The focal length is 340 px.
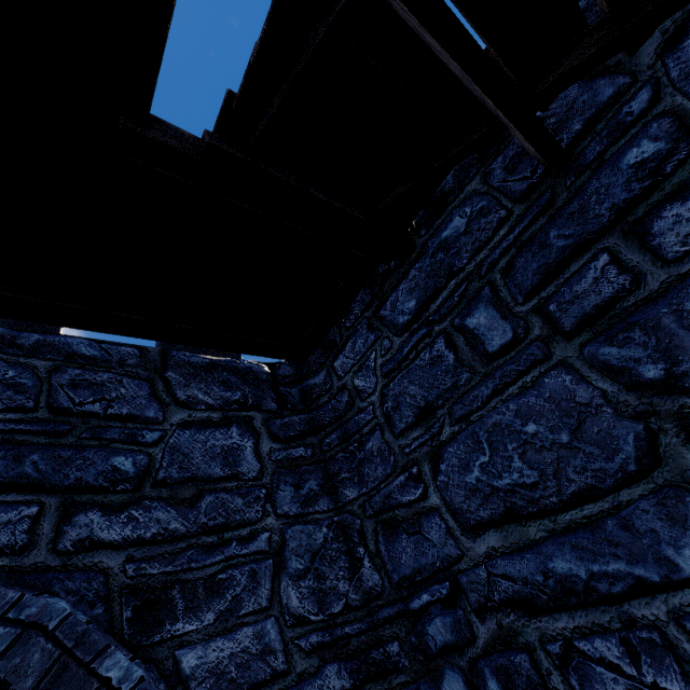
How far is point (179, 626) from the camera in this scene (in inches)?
78.9

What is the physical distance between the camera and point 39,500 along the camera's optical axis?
2.04 meters

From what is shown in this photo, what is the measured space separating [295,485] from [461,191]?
278cm

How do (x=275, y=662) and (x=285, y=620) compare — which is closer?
(x=275, y=662)

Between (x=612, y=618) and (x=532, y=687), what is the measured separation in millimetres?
608

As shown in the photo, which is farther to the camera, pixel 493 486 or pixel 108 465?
pixel 108 465

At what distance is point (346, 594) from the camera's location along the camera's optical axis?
2.58 m

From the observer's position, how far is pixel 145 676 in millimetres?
1741

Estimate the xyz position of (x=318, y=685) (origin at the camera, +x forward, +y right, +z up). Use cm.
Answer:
(218, -17, -215)

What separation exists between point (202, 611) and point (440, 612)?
4.90ft

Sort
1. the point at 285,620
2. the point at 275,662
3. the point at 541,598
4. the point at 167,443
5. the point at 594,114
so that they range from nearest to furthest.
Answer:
1. the point at 541,598
2. the point at 594,114
3. the point at 275,662
4. the point at 285,620
5. the point at 167,443

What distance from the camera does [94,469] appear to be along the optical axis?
2295 millimetres

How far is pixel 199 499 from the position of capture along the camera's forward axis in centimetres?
253

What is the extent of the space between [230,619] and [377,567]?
1077 mm

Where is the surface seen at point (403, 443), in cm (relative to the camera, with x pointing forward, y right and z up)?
(268, 46, -77)

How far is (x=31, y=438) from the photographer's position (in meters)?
2.22

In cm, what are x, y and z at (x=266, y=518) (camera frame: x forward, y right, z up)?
(271, -61, -136)

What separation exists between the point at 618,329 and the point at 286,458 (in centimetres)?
265

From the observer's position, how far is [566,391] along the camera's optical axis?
1.86m

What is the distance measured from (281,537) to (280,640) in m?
0.62

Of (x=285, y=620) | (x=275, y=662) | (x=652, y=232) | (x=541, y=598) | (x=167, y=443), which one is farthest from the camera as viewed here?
(x=167, y=443)

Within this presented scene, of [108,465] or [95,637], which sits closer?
[95,637]

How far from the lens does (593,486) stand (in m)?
1.70
